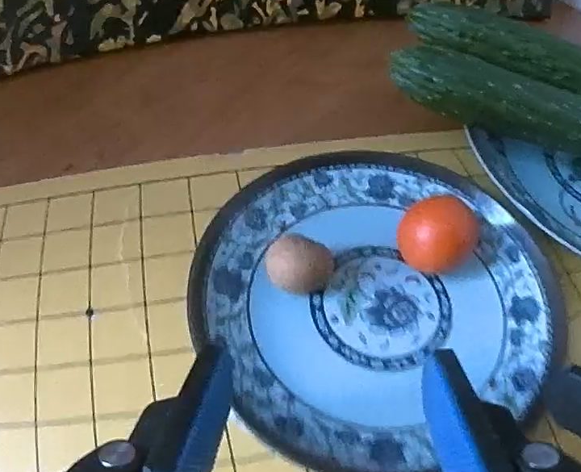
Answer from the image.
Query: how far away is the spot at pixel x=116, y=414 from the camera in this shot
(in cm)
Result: Looks like 16.2 centimetres.
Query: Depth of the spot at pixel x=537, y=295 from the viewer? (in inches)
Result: Looks like 7.4 inches.
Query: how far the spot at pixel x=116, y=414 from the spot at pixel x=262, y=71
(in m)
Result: Straight line: 0.223 metres.
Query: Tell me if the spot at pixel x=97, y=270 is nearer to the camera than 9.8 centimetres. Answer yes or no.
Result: no
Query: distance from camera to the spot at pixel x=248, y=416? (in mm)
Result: 150 millimetres or so.
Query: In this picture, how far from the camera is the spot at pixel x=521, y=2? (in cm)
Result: The camera is 38.0 centimetres from the spot at pixel x=521, y=2.
